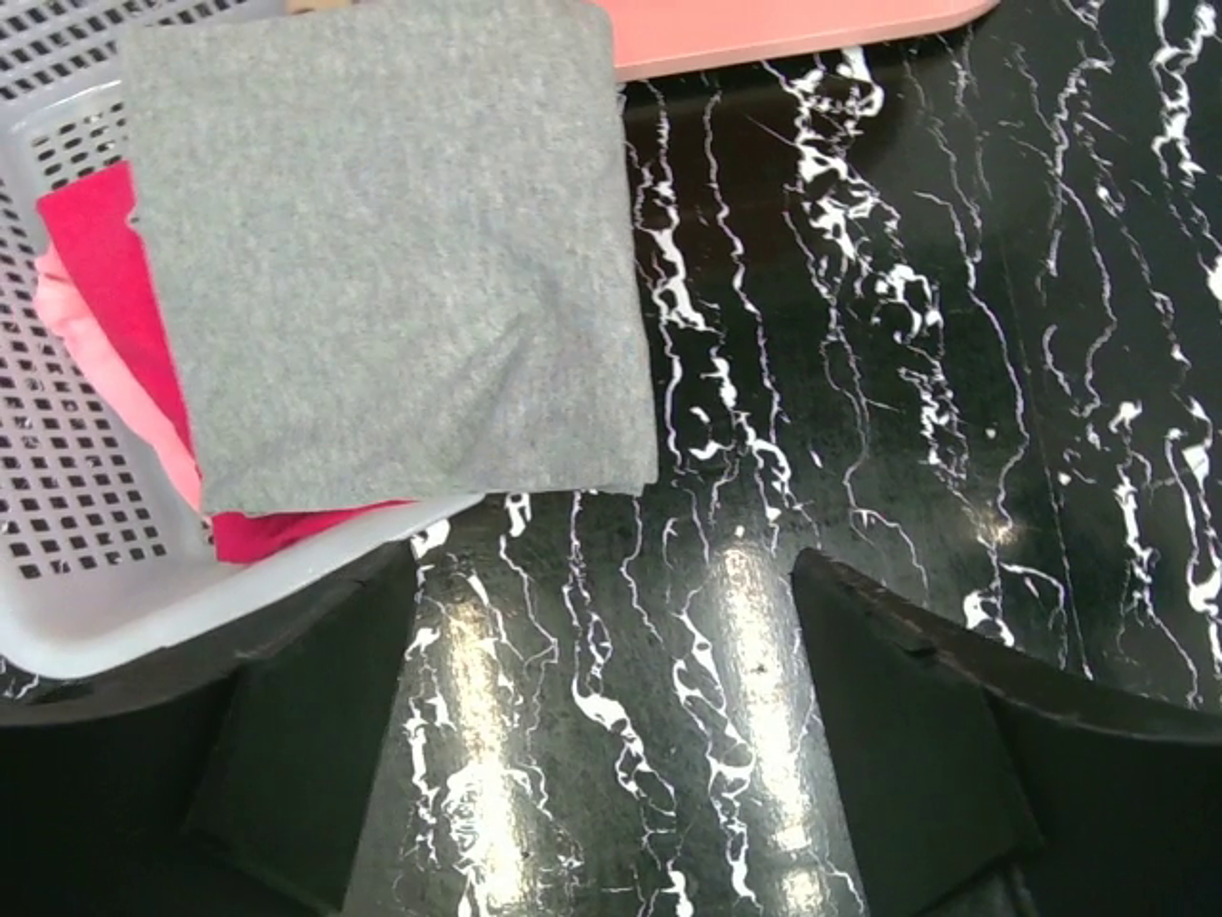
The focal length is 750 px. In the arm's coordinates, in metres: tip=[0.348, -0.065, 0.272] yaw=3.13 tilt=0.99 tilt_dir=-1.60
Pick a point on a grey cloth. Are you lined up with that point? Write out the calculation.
Grey cloth: pixel (384, 190)
Spot straight below the gripper: (592, 558)
Offset right in the picture ≈ -0.079 m
Offset up in the picture ≈ 0.130 m
Picture right, in the arm's axes = (cos(yaw), sin(yaw)) = (cos(3.13), sin(3.13)) = (-1.000, 0.012)
Picture up, in the arm's axes = (-sin(yaw), cos(yaw)) = (-0.012, -1.000)
Move = offset right × picture right + offset up × picture up = -0.079 × (-1.000, 0.012) + 0.130 × (-0.012, -1.000) = (0.077, -0.131) m
Goal = tip + move = (0.348, -0.065) + (0.077, -0.131) = (0.425, -0.196) m
Length of the move = √(0.077² + (-0.131)²) = 0.152 m
Lined up (within 0.02 m)? 0.152 ≥ 0.02, so no
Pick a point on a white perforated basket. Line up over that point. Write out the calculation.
White perforated basket: pixel (111, 577)
Spot straight below the gripper: (592, 558)
Offset right in the picture ≈ -0.223 m
Offset up in the picture ≈ -0.012 m
Picture right, in the arm's axes = (cos(yaw), sin(yaw)) = (cos(3.13), sin(3.13)) = (-1.000, 0.012)
Picture up, in the arm's axes = (-sin(yaw), cos(yaw)) = (-0.012, -1.000)
Move = offset right × picture right + offset up × picture up = -0.223 × (-1.000, 0.012) + (-0.012) × (-0.012, -1.000) = (0.223, 0.009) m
Goal = tip + move = (0.348, -0.065) + (0.223, 0.009) = (0.571, -0.056) m
Length of the move = √(0.223² + 0.009²) = 0.223 m
Already lined up (within 0.02 m)? 0.223 ≥ 0.02, so no
